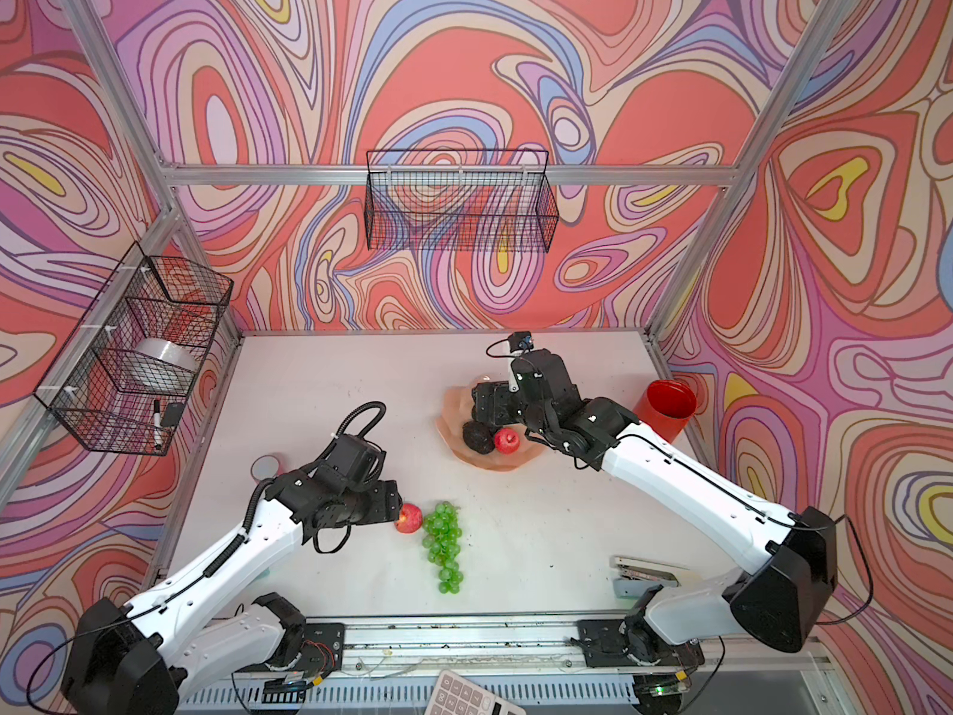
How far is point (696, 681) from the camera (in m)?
0.712
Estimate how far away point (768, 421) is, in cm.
85.8
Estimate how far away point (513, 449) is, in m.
0.948
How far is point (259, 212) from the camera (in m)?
1.003
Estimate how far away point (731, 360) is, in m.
0.967
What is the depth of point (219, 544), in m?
0.482
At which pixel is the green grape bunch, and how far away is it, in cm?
(441, 526), 82.2 cm
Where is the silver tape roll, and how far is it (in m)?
(157, 365), 0.712 m
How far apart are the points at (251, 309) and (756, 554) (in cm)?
117.5
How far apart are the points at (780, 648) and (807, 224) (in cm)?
71.1
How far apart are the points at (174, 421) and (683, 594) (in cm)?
81.6
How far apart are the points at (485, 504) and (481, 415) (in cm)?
28.5
